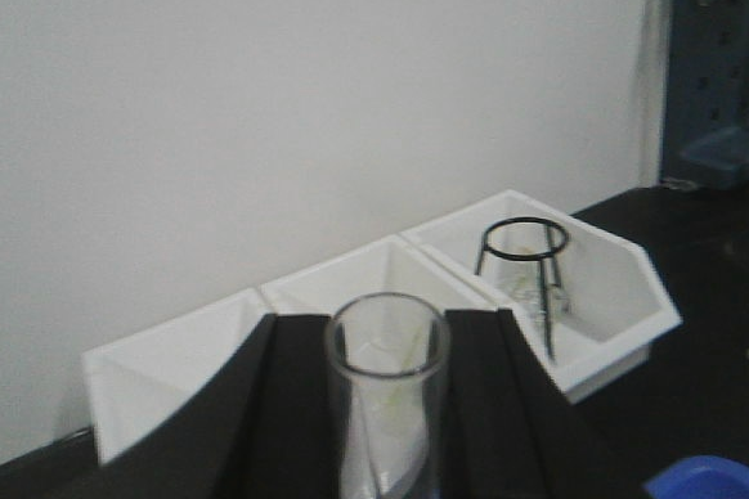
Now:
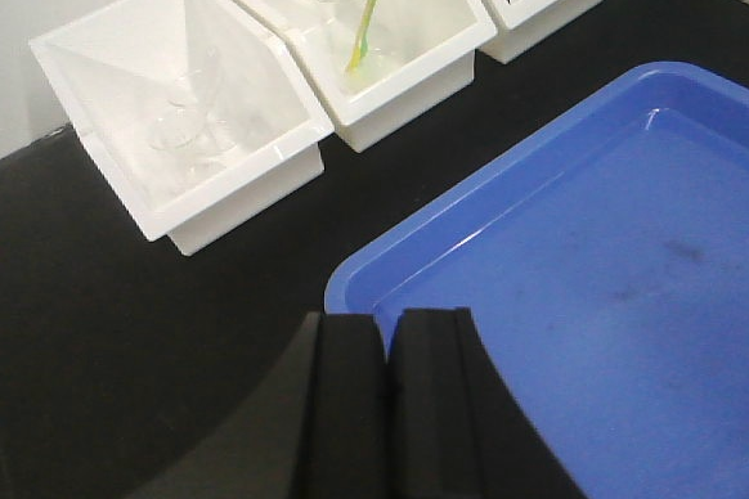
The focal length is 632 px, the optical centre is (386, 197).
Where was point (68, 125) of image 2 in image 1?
[94, 427]
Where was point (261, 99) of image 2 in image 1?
hidden
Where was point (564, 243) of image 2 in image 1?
out of view
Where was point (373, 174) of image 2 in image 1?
out of view
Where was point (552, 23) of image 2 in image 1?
[597, 383]
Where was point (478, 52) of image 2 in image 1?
hidden
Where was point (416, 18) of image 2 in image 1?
hidden
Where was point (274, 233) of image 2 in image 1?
out of view
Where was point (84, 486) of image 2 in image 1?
out of view
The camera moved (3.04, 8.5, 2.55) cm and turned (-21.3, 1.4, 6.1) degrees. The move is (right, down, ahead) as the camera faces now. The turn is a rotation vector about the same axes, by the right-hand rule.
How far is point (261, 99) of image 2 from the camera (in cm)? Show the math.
In image 1: hidden, so can't triangulate
Estimated depth ~ 52.3 cm
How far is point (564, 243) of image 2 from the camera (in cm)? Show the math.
In image 1: out of view, so can't triangulate
Estimated depth ~ 42.6 cm
